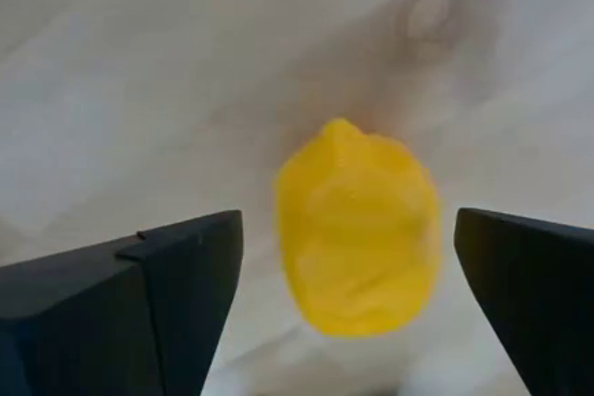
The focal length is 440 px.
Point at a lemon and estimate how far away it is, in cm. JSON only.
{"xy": [355, 224], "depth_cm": 11.1}
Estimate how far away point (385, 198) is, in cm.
11.0
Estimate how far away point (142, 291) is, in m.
0.062
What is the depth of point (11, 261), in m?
0.154
